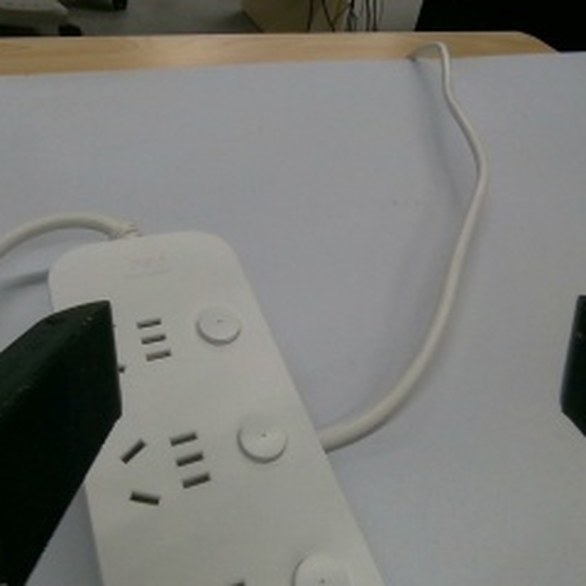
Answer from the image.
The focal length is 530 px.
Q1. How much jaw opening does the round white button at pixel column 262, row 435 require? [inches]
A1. 0.6 in

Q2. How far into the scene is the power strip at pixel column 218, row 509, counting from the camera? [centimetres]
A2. 14.2 cm

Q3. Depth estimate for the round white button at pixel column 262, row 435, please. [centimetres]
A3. 15.7 cm

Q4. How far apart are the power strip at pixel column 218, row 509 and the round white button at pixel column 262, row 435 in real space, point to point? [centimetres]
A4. 2.4 cm

